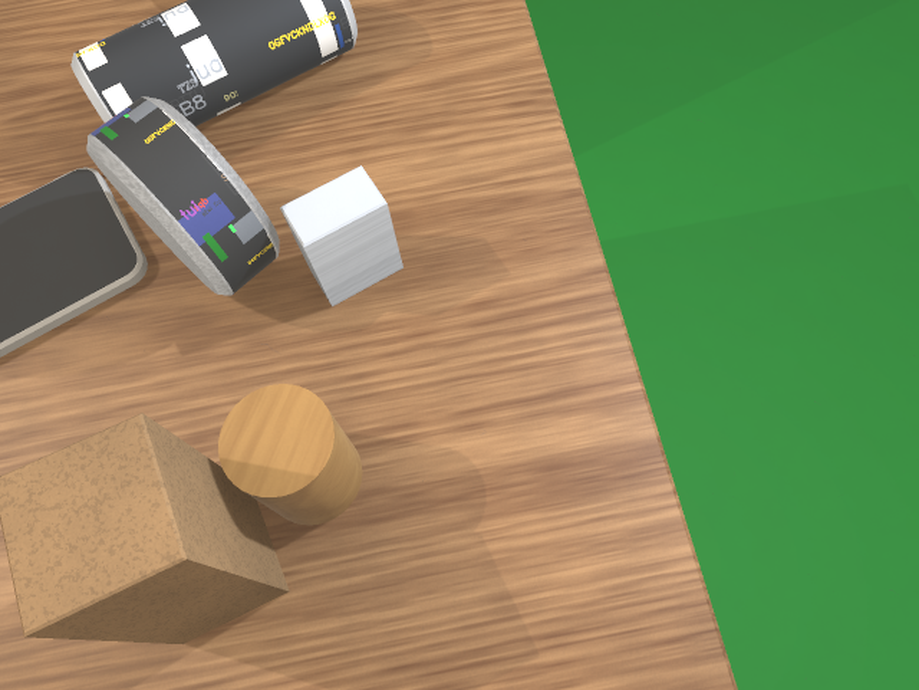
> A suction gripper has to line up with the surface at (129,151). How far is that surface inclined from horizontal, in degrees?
3 degrees.
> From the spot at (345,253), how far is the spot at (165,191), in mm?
74mm.
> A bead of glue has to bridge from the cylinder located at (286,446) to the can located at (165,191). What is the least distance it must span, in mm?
59mm.
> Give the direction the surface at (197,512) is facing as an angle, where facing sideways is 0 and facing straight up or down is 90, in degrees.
0 degrees.
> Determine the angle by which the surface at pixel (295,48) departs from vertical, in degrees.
10 degrees.
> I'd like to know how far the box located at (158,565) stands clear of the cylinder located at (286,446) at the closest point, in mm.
5mm.
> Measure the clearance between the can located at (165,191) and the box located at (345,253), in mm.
6mm.
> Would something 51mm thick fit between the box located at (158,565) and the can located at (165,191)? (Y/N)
Y.
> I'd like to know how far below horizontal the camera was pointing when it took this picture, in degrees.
66 degrees.
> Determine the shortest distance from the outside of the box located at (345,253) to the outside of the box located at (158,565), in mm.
89mm.
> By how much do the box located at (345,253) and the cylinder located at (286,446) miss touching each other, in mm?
59mm.
